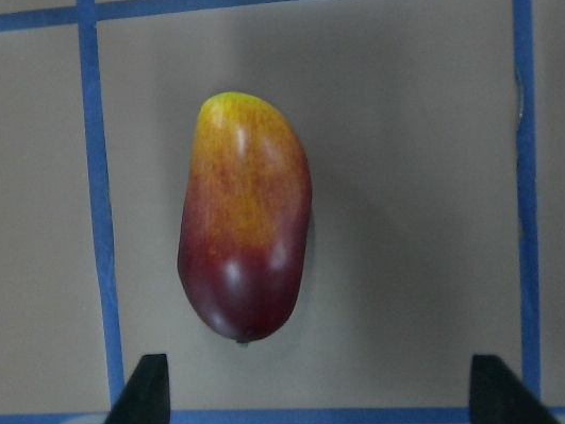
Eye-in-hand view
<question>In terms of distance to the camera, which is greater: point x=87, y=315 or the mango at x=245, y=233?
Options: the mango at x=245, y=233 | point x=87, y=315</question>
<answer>point x=87, y=315</answer>
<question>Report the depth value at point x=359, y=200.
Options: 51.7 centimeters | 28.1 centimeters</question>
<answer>28.1 centimeters</answer>
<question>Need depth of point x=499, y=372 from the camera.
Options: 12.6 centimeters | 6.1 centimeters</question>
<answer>12.6 centimeters</answer>
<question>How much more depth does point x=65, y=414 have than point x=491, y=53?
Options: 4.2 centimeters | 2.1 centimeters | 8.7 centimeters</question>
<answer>4.2 centimeters</answer>
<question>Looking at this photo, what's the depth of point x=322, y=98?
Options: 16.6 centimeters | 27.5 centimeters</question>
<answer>27.5 centimeters</answer>
